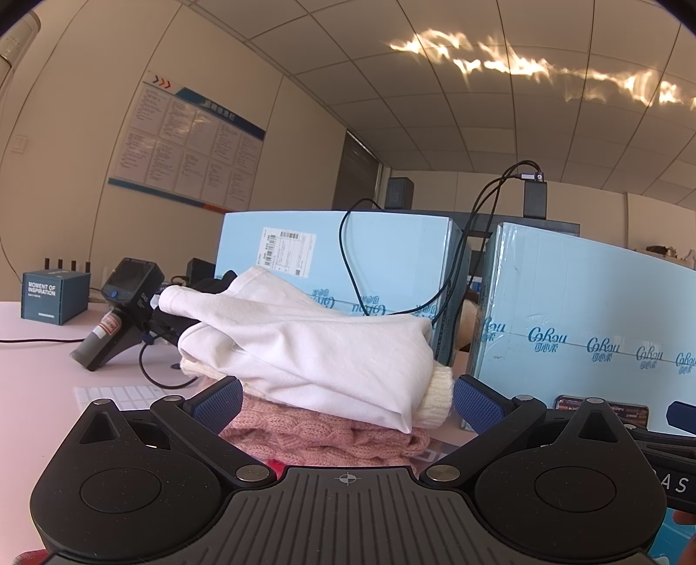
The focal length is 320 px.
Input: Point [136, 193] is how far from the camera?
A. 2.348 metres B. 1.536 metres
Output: B. 1.536 metres
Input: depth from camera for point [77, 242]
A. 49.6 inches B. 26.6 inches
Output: A. 49.6 inches
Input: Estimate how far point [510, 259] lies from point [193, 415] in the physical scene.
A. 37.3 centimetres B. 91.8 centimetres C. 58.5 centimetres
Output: A. 37.3 centimetres
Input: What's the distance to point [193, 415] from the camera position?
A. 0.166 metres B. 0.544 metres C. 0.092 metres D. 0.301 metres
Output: C. 0.092 metres
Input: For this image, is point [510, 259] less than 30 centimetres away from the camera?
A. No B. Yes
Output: A. No
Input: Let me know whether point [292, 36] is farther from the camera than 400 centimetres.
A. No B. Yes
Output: A. No
